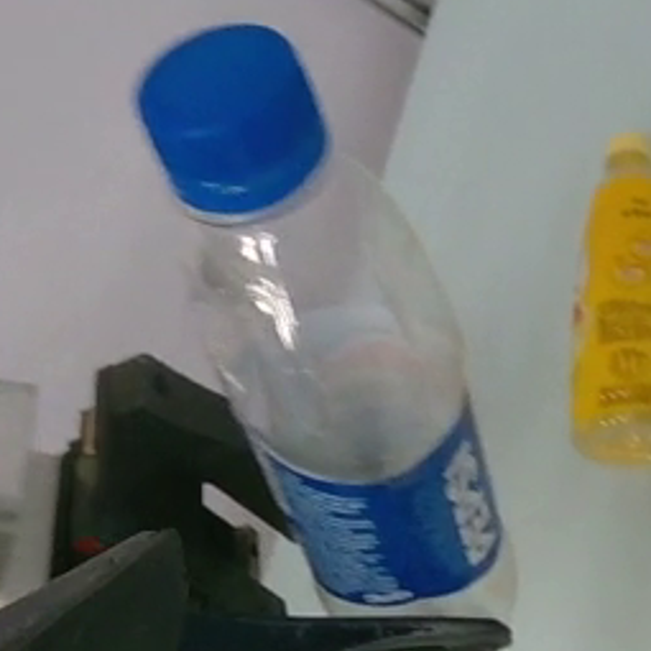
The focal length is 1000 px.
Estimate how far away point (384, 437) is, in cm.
22.8
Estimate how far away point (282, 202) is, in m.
0.182
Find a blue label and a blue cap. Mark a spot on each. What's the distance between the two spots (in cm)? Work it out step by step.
Blue label: at (402, 537), depth ≈ 25.9 cm
Blue cap: at (225, 103), depth ≈ 16.8 cm
Gap across the image ≈ 8.5 cm
Depth gap = 25.9 - 16.8 = 9.1 cm
Straight-line distance = √(gap across the image² + depth gap²) = √(8.5² + 9.1²) = 12.5 cm
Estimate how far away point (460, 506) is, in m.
0.262
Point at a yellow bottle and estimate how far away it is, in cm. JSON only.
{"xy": [634, 384], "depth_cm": 52.7}
